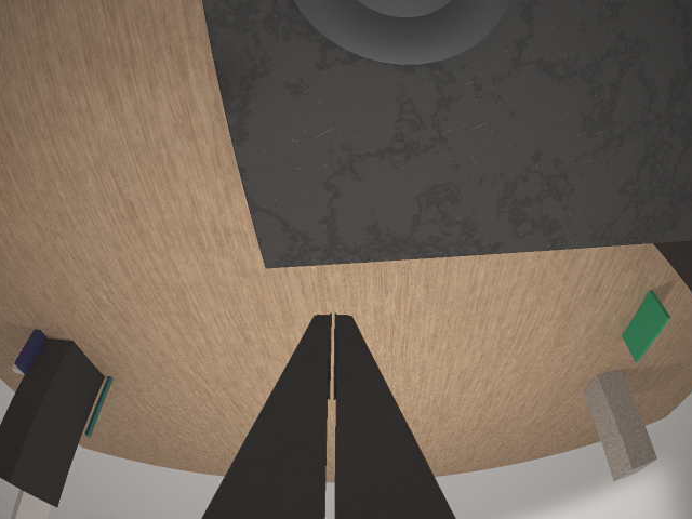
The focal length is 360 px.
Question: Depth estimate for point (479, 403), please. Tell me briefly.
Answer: 240 cm from the camera.

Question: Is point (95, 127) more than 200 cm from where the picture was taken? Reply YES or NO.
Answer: NO.

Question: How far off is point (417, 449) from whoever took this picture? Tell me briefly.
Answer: Maybe 7 cm.

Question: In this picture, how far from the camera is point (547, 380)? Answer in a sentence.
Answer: Its depth is about 224 cm.

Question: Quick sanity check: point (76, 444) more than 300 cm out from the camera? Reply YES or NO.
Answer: NO.

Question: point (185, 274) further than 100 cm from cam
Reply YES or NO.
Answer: YES.

